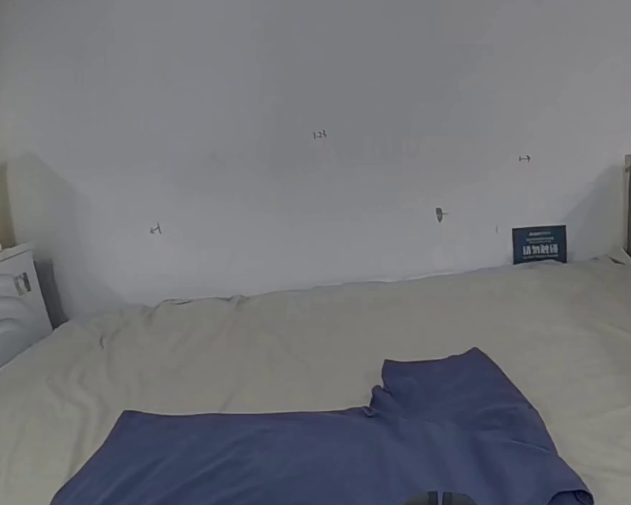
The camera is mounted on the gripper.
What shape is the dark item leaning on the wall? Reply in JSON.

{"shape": "rectangle"}

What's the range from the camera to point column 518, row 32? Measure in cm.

101.8 cm

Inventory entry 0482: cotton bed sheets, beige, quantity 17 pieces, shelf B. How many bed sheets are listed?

17 pieces

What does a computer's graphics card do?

It processes and produces the images shown on the screen.

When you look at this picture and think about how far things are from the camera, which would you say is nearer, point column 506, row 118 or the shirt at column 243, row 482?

the shirt at column 243, row 482

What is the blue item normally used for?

It is a garment, normally worn on the body as clothing.

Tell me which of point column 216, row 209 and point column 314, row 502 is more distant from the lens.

point column 216, row 209

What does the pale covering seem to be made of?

It seems to be made of fabric.

